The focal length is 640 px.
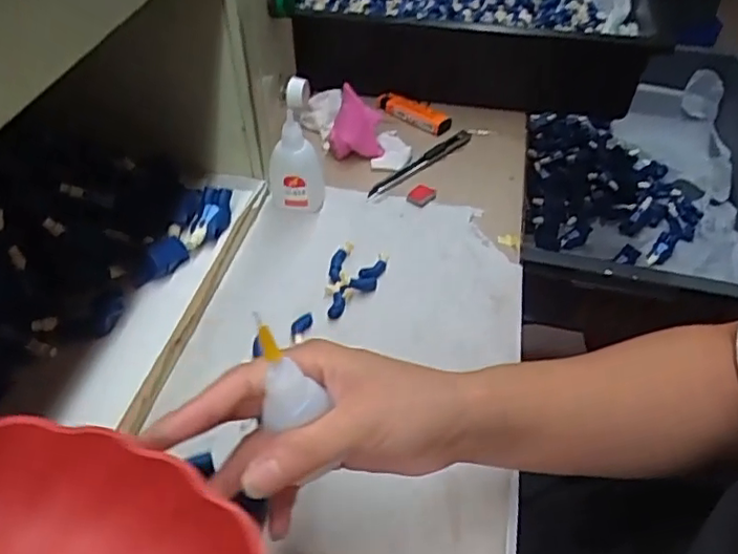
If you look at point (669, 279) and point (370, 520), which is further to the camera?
point (669, 279)

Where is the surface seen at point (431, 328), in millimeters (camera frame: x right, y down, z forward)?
(44, 37, 450)

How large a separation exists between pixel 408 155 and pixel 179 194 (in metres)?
0.208

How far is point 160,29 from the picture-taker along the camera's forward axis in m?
0.447

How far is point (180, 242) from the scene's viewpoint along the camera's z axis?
1.551 ft

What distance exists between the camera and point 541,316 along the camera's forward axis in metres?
0.734

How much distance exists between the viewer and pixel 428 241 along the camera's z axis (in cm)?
50.8

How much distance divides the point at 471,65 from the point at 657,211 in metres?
0.407

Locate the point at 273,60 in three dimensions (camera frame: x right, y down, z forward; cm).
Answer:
(-8.4, -18.9, 55.6)

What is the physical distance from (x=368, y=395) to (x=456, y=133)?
391 millimetres

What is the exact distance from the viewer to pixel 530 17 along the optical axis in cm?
73.1

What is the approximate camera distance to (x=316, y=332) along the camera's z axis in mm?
450

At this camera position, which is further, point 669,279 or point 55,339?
point 669,279

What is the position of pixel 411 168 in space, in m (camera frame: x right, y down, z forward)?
(0.038, -0.098, 0.576)

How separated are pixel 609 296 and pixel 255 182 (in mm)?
412

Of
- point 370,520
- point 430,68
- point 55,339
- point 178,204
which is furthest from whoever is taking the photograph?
point 430,68

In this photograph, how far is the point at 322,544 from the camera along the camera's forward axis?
33.6cm

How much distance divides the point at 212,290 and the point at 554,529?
0.279 metres

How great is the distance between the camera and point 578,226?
2.841 feet

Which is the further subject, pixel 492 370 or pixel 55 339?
pixel 55 339

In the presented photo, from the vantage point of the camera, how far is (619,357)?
13.98 inches

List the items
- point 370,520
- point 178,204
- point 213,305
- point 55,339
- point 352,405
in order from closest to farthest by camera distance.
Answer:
point 352,405 → point 370,520 → point 55,339 → point 213,305 → point 178,204

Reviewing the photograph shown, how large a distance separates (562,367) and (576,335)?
1.486 feet
